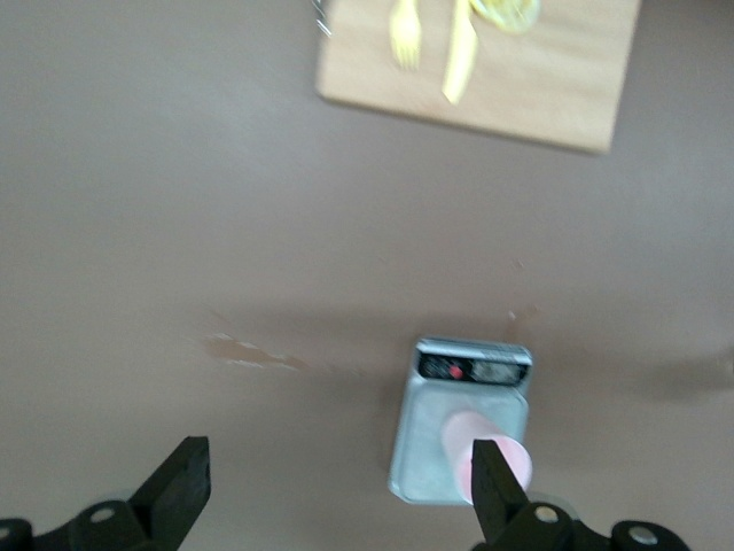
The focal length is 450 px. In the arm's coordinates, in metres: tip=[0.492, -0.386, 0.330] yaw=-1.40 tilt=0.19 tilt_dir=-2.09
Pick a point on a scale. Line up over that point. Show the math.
Scale: at (418, 443)
Where the gripper would land: (315, 274)
Gap right in the image ≈ 0.109 m
Gap up in the image ≈ -0.199 m
Image right, in the arm's axes = (cos(yaw), sin(yaw)) = (cos(-1.40), sin(-1.40)) = (0.170, -0.985)
Image up, in the arm's axes = (-sin(yaw), cos(yaw)) = (0.985, 0.170)
Move = gap right × image right + gap up × image up = 0.109 × (0.170, -0.985) + (-0.199) × (0.985, 0.170) = (-0.177, -0.141) m
New position = tip + move = (0.492, -0.386) + (-0.177, -0.141) = (0.315, -0.527) m
Length of the move = √((-0.177)² + (-0.141)²) = 0.226 m
Lined up before the move (within 0.02 m)? 0.226 ≥ 0.02, so no
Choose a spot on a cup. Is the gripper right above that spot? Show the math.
Cup: at (458, 443)
Where the gripper would land: (315, 274)
Gap right in the image ≈ 0.139 m
Gap up in the image ≈ -0.171 m
Image right, in the arm's axes = (cos(yaw), sin(yaw)) = (cos(-1.40), sin(-1.40)) = (0.170, -0.985)
Image up, in the arm's axes = (-sin(yaw), cos(yaw)) = (0.985, 0.170)
Move = gap right × image right + gap up × image up = 0.139 × (0.170, -0.985) + (-0.171) × (0.985, 0.170) = (-0.145, -0.166) m
New position = tip + move = (0.492, -0.386) + (-0.145, -0.166) = (0.347, -0.552) m
Length of the move = √((-0.145)² + (-0.166)²) = 0.220 m
Lined up (within 0.02 m)? 0.220 ≥ 0.02, so no
